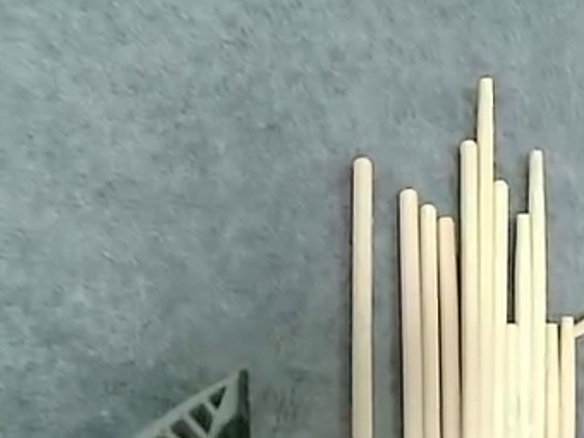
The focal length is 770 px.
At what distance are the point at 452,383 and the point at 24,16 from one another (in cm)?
15.6

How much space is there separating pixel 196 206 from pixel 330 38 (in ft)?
0.240

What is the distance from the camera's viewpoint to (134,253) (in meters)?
0.197

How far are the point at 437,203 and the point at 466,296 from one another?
3.1 cm

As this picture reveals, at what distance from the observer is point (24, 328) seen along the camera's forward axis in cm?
18.0

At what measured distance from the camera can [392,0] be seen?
25.9 cm

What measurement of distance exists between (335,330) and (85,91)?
94 millimetres

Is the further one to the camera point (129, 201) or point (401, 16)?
point (401, 16)

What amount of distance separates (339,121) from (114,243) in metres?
0.081

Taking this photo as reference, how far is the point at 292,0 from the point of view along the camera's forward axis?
23.9 centimetres

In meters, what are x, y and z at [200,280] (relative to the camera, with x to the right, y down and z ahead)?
(-0.024, 0.016, 0.204)

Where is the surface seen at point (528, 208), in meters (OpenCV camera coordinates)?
(0.082, -0.004, 0.267)

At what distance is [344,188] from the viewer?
0.234 meters

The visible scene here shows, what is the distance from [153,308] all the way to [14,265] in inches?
1.36

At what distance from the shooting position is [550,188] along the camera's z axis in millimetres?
278

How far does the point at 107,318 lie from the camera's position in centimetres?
19.0

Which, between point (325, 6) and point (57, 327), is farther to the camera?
point (325, 6)

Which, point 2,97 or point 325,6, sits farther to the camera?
point 325,6

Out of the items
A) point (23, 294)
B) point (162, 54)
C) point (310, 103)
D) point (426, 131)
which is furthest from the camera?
point (426, 131)

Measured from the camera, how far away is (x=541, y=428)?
0.246 m

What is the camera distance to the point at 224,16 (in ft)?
0.741

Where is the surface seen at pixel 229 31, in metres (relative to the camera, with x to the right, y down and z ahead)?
(-0.018, -0.053, 0.225)

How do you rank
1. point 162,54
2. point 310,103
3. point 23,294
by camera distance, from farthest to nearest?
point 310,103 → point 162,54 → point 23,294
